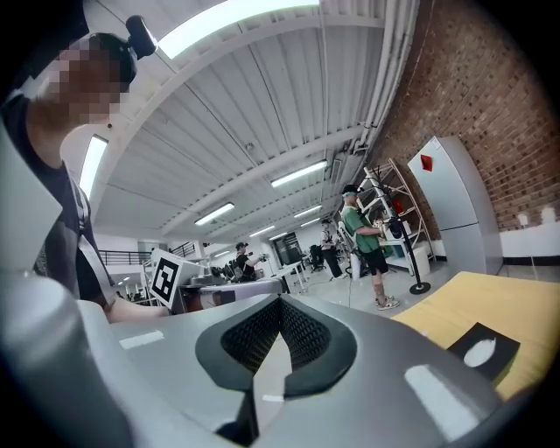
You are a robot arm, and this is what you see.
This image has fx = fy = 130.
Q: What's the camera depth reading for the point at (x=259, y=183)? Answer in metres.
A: 3.08 meters.
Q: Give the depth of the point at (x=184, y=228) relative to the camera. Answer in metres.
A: 3.53 meters.
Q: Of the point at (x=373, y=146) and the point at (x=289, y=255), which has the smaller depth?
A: The point at (x=373, y=146).
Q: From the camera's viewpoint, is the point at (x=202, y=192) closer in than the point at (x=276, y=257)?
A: Yes.
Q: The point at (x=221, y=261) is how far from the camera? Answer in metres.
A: 4.83 meters.
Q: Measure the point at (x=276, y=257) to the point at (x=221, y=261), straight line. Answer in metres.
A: 2.12 meters.
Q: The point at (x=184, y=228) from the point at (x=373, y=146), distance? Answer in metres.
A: 5.40 meters.
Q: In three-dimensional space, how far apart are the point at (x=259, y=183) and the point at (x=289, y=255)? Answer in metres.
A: 3.05 meters.
